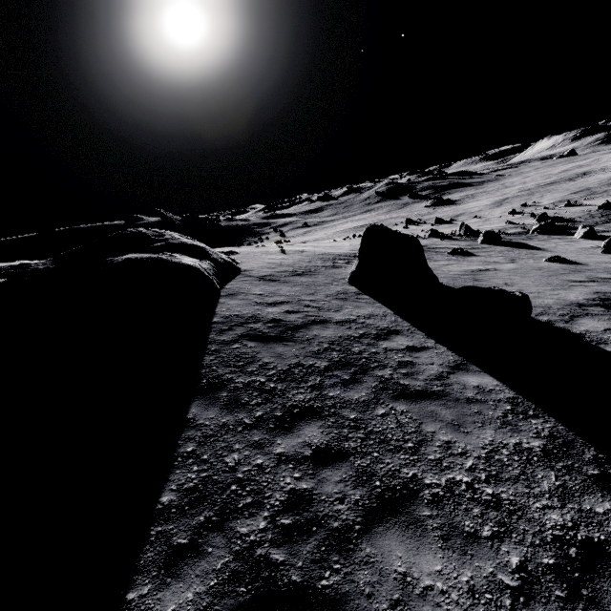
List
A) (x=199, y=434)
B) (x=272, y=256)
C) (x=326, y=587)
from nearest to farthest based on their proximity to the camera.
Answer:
1. (x=326, y=587)
2. (x=199, y=434)
3. (x=272, y=256)

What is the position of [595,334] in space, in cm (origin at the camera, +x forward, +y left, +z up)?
(838, -795, -80)

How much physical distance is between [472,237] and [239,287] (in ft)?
93.6

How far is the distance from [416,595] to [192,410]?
452 centimetres

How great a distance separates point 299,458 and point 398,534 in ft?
5.70

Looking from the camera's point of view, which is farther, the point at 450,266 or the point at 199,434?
the point at 450,266

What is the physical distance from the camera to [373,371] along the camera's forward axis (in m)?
7.08

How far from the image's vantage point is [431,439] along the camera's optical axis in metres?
5.22

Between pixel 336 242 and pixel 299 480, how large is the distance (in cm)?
2864

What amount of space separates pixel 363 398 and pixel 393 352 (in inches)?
79.6

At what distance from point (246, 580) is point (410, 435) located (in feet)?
10.5

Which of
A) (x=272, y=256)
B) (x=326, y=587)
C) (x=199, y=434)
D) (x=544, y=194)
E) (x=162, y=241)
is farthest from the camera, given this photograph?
(x=544, y=194)

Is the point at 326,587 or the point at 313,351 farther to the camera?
the point at 313,351

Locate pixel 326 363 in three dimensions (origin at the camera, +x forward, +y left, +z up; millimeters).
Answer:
(7434, -499, -1405)

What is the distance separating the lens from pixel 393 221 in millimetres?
72688

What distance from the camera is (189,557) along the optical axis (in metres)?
3.77

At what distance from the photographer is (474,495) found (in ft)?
14.1

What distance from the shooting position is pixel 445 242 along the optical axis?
2883 centimetres

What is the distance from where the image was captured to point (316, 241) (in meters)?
63.9

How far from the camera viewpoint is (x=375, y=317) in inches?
391

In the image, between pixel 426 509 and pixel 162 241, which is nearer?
pixel 426 509

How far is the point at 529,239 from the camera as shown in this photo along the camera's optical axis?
27812 millimetres

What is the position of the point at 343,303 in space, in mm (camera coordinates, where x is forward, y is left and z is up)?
(11227, -1386, 88)
